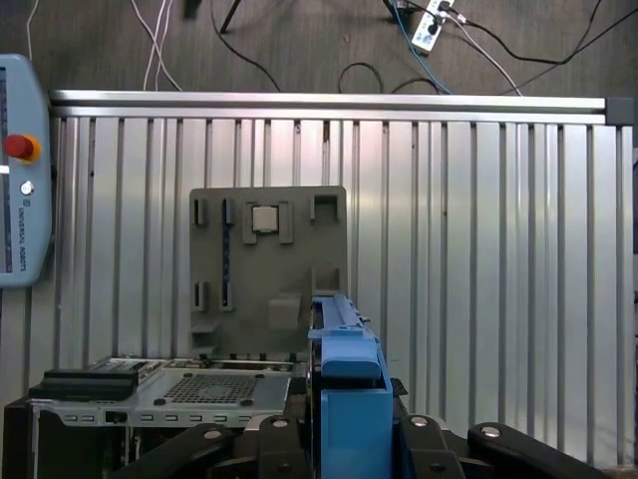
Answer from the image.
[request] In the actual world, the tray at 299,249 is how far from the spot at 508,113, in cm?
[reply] 34.1 centimetres
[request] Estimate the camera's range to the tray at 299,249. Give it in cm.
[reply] 52.2 centimetres
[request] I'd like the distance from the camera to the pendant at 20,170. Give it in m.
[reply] 0.495 metres
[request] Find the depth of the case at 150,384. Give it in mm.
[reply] 412 millimetres
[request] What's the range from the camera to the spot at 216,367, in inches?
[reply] 19.0 inches
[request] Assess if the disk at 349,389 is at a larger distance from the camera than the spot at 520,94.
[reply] No
